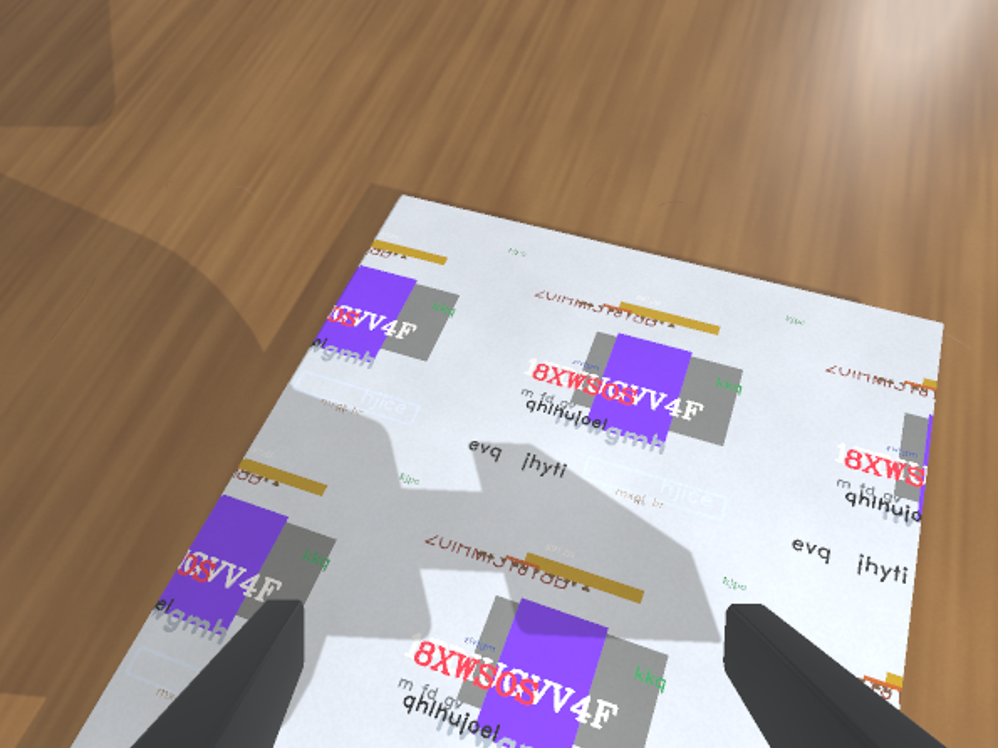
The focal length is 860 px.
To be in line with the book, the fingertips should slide 0.9 cm right.
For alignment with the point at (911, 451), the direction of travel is right.
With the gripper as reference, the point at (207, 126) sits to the left.
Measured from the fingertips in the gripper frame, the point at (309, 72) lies 6.7 cm left, 14.2 cm up and 18.0 cm forward.
